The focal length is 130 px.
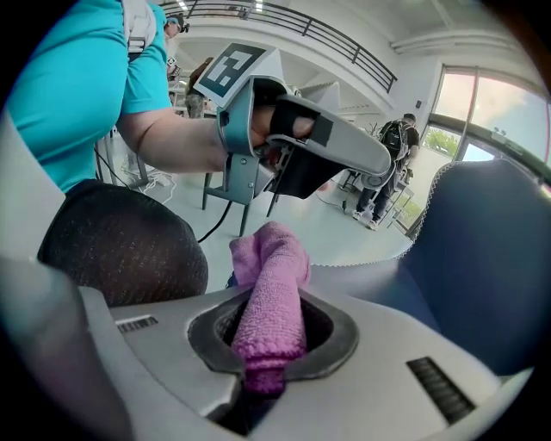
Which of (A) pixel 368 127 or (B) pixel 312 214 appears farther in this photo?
(A) pixel 368 127

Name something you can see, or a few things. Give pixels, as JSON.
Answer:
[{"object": "cloth", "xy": [269, 301]}]

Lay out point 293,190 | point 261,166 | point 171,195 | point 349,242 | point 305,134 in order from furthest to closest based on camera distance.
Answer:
1. point 349,242
2. point 171,195
3. point 293,190
4. point 261,166
5. point 305,134

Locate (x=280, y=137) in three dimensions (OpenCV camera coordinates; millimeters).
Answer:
(2, -68, 98)

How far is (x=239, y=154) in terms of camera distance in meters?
0.11

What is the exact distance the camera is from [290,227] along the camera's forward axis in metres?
0.97

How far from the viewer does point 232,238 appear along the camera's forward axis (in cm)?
70.9

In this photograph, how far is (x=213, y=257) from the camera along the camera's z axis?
1.889ft

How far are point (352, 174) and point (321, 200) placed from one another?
1.67 m

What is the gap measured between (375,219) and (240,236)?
1.88 m

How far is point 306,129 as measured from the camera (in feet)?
0.30

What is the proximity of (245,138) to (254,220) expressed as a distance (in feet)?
2.66

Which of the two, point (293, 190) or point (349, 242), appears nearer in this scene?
point (293, 190)

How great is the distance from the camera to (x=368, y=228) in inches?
60.66

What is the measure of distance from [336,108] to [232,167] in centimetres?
64.7

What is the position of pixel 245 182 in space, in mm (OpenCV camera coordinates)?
(-31, -35, 122)

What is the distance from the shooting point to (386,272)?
8.09 inches

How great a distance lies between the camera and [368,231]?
4.776 ft
